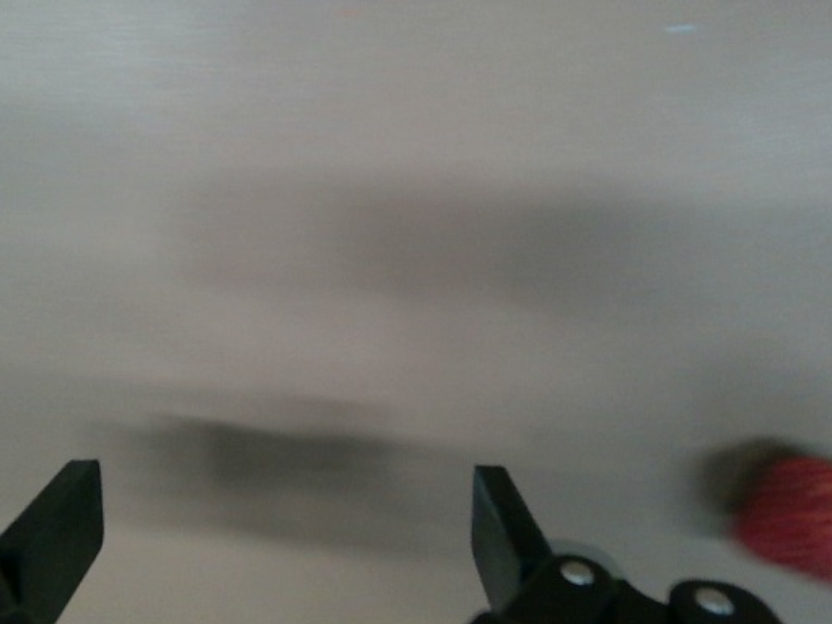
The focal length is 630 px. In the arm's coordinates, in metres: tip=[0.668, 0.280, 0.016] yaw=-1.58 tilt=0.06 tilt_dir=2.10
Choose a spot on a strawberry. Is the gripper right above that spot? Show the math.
Strawberry: pixel (795, 514)
Spot straight below the gripper: (299, 446)
Offset right in the picture ≈ 0.131 m
Offset up in the picture ≈ -0.011 m
Picture right, in the arm's axes = (cos(yaw), sin(yaw)) = (cos(-1.58), sin(-1.58)) = (-0.009, -1.000)
Picture up, in the arm's axes = (-sin(yaw), cos(yaw)) = (1.000, -0.009)
Move = offset right × picture right + offset up × picture up = 0.131 × (-0.009, -1.000) + (-0.011) × (1.000, -0.009) = (-0.012, -0.131) m
Target = tip + move = (0.668, 0.280) + (-0.012, -0.131) = (0.656, 0.149) m
Distance to move = √((-0.012)² + (-0.131)²) = 0.132 m
Lined up (within 0.02 m)? 0.132 ≥ 0.02, so no
